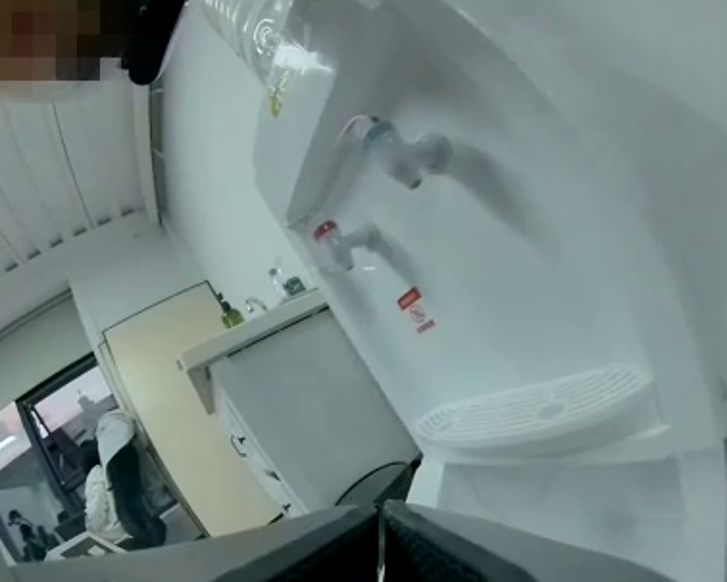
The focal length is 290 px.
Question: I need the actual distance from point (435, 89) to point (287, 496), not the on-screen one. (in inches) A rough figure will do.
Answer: The distance is about 34 in.

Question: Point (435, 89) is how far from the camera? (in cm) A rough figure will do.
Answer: Estimated at 20 cm.

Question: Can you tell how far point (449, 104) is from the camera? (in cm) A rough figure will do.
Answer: Close to 19 cm.

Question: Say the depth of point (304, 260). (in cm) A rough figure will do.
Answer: The depth is 36 cm.

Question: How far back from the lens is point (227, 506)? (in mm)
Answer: Estimated at 1377 mm.

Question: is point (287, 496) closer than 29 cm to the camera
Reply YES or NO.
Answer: NO

